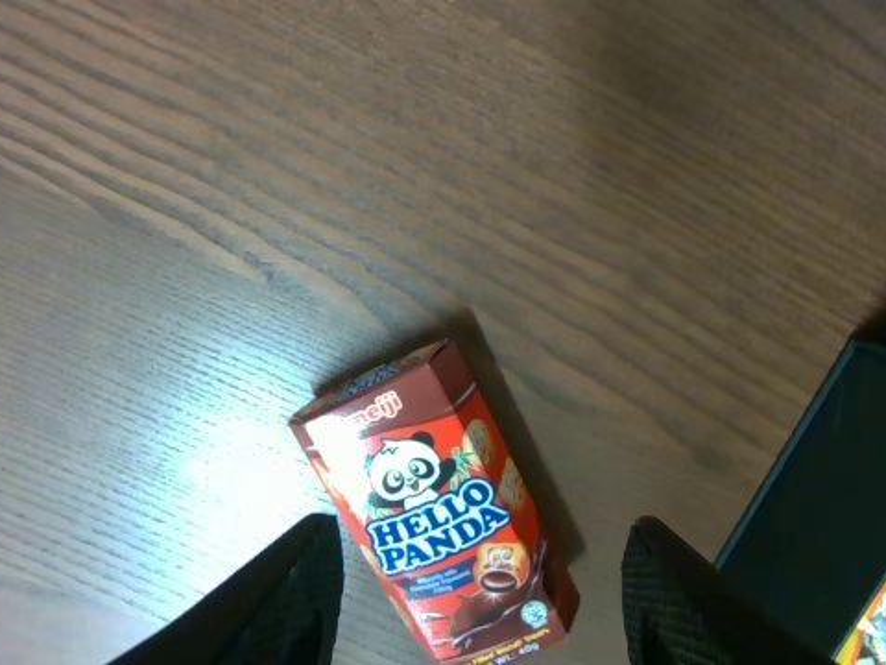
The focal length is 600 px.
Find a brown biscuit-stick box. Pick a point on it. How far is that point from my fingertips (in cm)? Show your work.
Where the fingertips would meet: at (472, 546), depth ≈ 9.5 cm
Brown biscuit-stick box: at (397, 435), depth ≈ 24.1 cm
Forward = object depth - fingertip depth = 24.1 - 9.5 = 14.6 cm
Right of the fingertips ≈ -3.1 cm
Down from the fingertips ≈ 0.7 cm
Total distance = sqrt(forward^2 + right^2 + down^2) = sqrt(14.6^2 + (-3.1)^2 + 0.7^2) = 14.9 cm
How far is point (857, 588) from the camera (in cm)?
23.1
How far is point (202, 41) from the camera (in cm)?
24.7
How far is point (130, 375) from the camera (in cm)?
27.2
